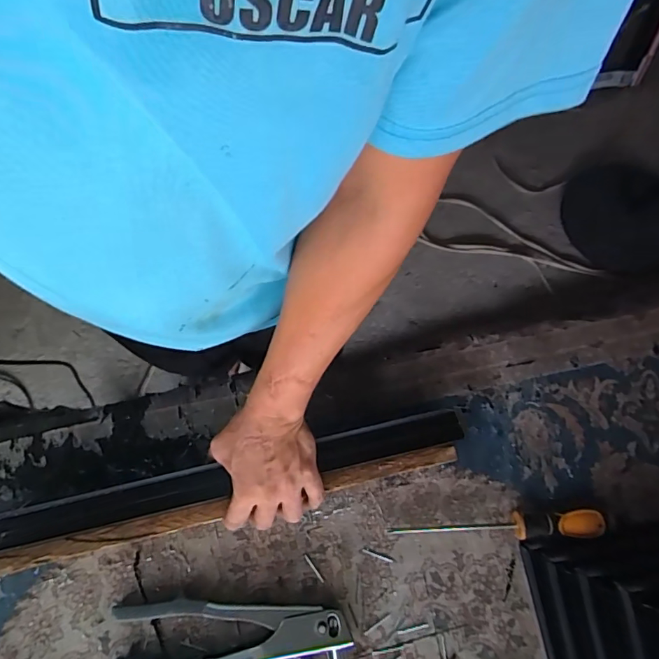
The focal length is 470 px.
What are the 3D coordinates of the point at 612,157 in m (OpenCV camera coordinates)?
(0.951, -0.578, 1.639)

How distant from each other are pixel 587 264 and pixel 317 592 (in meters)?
1.350

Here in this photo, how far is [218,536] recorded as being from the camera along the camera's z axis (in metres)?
0.511

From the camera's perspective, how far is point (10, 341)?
1.282m

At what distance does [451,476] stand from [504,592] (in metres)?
0.132

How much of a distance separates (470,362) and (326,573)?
302mm

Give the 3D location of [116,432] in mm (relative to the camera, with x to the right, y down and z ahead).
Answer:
(-250, 121, 534)

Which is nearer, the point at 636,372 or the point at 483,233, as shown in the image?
the point at 636,372

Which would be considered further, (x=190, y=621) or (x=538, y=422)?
(x=538, y=422)

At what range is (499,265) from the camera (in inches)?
58.51

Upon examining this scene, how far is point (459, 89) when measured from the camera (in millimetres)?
226

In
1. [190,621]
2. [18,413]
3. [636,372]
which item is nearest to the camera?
[190,621]

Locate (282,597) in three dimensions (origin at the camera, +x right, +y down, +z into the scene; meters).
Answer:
(-0.051, 0.292, 0.494)

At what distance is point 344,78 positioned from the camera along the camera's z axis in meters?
0.189

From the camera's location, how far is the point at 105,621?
47.8 cm

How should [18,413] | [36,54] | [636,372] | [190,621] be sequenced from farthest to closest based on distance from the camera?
[636,372]
[18,413]
[190,621]
[36,54]

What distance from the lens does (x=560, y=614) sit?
18.42 inches

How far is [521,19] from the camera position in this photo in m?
0.201

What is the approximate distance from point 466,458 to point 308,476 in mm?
202

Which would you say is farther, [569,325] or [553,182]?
[553,182]

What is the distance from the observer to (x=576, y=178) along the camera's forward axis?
1.675 meters

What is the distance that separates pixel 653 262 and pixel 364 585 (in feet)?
4.983

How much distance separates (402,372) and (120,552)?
381 mm
